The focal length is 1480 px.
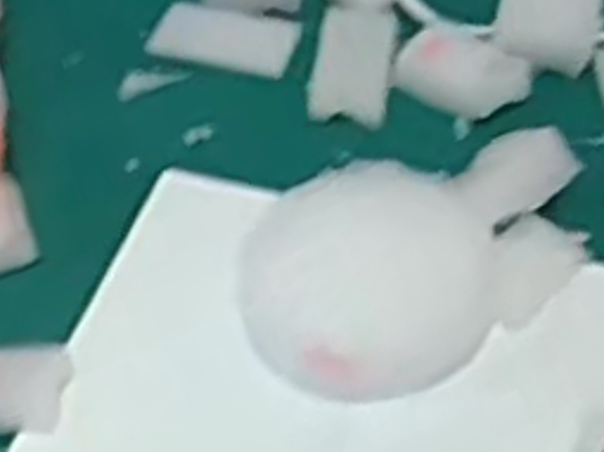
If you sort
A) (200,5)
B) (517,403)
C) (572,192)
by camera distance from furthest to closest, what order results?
(200,5) → (572,192) → (517,403)

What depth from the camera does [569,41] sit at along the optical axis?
565mm

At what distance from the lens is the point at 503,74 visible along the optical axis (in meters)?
0.55

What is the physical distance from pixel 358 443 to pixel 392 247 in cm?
6.7

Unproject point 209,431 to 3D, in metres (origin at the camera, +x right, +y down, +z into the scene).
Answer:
(-0.027, 0.062, 0.451)

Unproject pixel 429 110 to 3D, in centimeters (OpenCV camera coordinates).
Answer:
(4.8, -4.4, 55.4)

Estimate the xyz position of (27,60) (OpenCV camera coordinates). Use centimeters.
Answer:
(-10.5, -6.4, 58.1)

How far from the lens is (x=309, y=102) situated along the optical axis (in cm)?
55.9

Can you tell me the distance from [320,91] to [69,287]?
0.13 meters

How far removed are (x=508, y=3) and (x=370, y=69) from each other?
0.06m

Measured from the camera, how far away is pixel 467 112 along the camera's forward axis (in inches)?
21.67

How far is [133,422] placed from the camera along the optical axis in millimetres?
452

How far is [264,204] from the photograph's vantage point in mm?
500

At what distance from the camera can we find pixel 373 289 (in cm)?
47.4

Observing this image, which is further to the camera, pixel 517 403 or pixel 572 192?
pixel 572 192

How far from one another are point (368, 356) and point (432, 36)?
0.16 m

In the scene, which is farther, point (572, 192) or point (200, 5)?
point (200, 5)

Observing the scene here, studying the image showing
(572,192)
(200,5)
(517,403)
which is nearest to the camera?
(517,403)

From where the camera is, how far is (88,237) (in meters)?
0.51

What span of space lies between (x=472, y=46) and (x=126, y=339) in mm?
186

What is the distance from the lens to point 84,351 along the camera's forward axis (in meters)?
0.47

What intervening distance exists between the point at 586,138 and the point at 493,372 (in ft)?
0.40
